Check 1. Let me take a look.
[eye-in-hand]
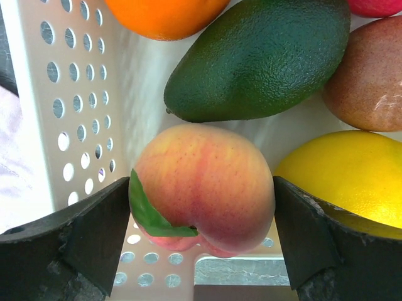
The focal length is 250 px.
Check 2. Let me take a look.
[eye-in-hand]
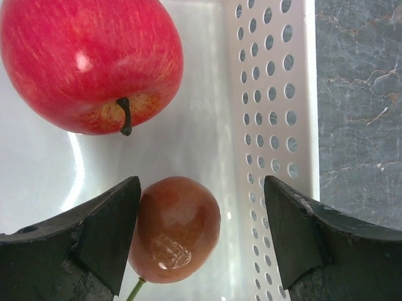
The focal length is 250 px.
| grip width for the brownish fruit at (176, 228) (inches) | 2 |
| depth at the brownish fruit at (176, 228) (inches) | 5 |
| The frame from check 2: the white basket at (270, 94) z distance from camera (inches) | 6 |
